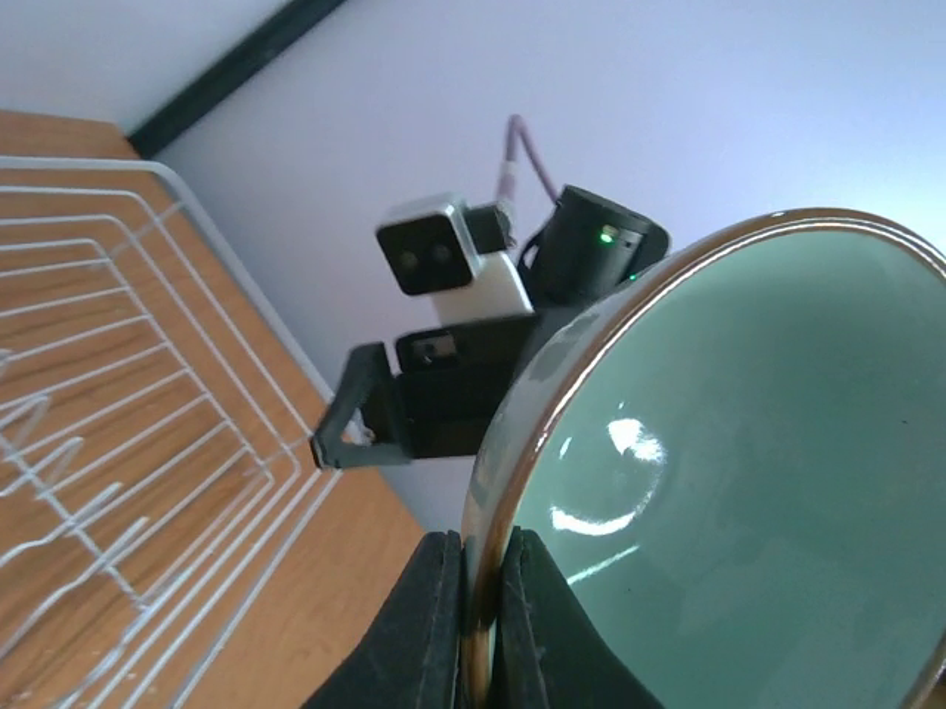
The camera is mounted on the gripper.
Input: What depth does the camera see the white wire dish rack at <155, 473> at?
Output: Close to 46.6 cm.
